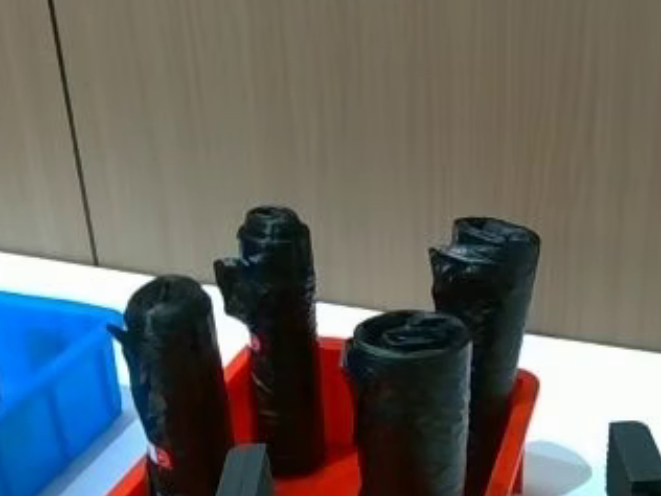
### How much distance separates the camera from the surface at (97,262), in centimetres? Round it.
about 80 centimetres

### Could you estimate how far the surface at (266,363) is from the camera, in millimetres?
about 473 millimetres

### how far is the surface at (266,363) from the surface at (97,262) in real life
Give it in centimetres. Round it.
about 37 centimetres

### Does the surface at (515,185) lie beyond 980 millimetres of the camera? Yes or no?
no

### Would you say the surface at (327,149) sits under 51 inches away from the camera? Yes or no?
yes

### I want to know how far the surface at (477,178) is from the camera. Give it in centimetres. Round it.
about 61 centimetres

